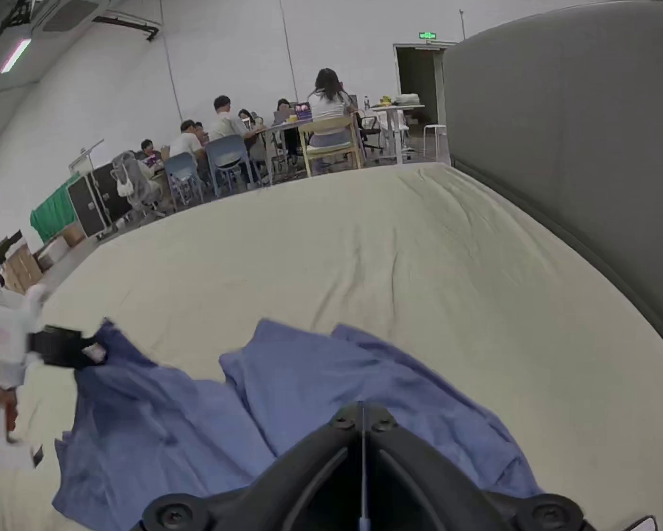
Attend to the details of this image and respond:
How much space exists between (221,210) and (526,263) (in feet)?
3.397

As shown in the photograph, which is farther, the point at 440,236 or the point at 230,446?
the point at 440,236

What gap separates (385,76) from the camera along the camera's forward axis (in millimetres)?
4643

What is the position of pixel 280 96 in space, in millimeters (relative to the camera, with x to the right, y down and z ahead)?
(-1114, -3429, 4846)

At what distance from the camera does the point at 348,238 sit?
58.1 cm

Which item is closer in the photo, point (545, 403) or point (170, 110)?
point (545, 403)

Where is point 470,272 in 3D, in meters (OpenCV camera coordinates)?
(0.227, 0.008, 0.406)

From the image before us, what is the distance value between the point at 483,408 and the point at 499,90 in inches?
30.03

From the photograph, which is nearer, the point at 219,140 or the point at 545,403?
the point at 545,403

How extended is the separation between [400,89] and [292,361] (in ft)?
19.910

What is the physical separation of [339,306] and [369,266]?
0.109m

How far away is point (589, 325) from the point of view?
0.822 feet

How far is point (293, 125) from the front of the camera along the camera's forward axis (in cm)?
295.4

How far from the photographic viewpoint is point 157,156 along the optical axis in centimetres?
376.8

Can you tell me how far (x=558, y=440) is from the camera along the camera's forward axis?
0.158 meters

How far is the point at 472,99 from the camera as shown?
27.82 inches

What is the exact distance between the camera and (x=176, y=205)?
12.032ft

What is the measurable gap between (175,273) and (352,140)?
241.9 cm

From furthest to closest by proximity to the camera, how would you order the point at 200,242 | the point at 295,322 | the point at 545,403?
the point at 200,242
the point at 295,322
the point at 545,403

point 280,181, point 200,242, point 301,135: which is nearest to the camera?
point 200,242

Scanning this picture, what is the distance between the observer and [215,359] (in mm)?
356

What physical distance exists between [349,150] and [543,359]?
8.825 feet

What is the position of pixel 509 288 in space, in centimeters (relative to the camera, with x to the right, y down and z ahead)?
(27.1, 3.1, 35.2)
